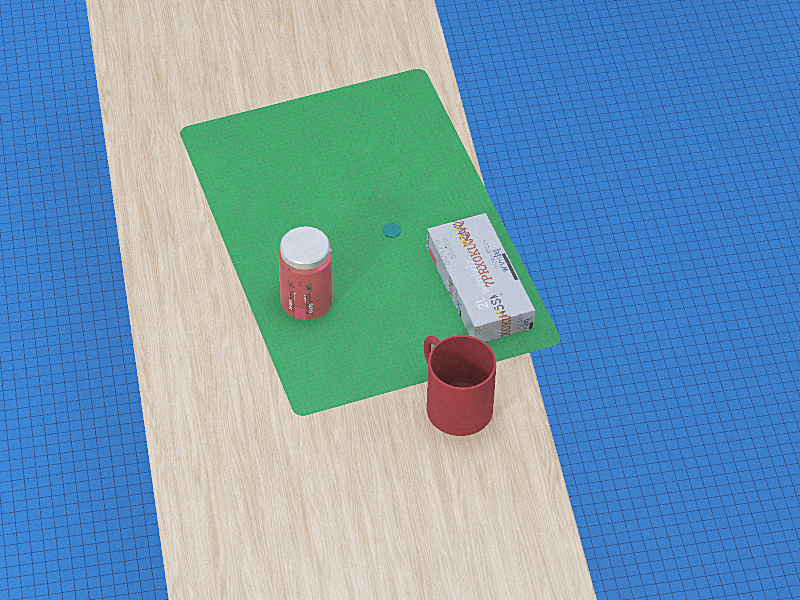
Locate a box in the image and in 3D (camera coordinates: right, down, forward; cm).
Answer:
(480, 278), at (11.0, -2.9, 321.5)

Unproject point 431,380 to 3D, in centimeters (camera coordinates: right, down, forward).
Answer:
(4.1, 10.4, 304.5)

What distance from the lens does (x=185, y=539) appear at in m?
2.993

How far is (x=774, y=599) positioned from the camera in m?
3.695

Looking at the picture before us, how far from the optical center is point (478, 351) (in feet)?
10.123

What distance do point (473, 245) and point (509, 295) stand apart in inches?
3.95

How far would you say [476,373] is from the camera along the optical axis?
10.248 feet

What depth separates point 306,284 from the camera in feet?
10.338

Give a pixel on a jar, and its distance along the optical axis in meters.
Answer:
[305,273], 3.134 meters

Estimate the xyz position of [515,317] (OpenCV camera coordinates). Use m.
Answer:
(0.156, 0.024, 3.179)

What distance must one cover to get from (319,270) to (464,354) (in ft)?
0.740

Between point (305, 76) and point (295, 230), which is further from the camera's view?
point (305, 76)

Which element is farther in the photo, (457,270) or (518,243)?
(518,243)

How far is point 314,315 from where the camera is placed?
10.519 feet

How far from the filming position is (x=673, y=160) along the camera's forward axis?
427.7 cm

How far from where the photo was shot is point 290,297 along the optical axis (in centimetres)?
318.3

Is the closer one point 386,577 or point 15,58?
point 386,577

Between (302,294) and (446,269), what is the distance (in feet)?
0.680

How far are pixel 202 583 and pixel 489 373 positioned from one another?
47.0 cm
